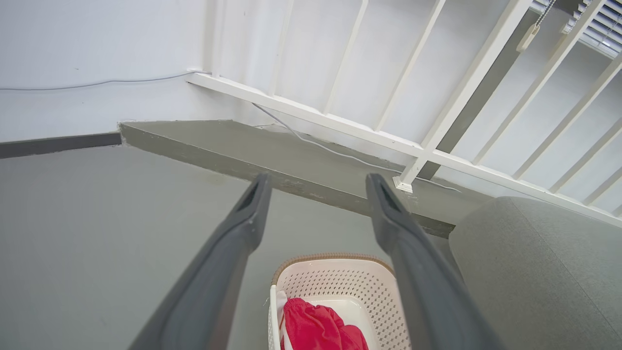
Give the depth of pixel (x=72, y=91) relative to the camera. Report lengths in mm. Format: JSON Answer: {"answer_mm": 620}
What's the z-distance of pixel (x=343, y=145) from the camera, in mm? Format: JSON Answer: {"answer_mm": 1143}
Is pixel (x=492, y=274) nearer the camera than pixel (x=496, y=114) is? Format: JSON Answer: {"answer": true}
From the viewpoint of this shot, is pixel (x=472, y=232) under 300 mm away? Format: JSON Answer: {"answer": false}
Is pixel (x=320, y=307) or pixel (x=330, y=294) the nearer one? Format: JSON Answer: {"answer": "pixel (x=320, y=307)"}
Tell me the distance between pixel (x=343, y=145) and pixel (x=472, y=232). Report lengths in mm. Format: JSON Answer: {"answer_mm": 645}
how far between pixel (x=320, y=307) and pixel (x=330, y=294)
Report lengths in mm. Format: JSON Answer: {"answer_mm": 114}
